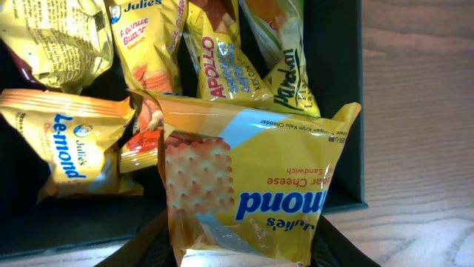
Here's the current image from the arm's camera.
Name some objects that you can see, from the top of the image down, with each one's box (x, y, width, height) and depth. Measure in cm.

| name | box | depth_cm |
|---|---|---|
| yellow snack packet | [0, 0, 113, 94] | 14.0 |
| yellow snack packet | [110, 0, 77, 173] | 13.8 |
| yellow snack packet | [240, 0, 80, 117] | 15.6 |
| black tray | [0, 0, 367, 260] | 14.7 |

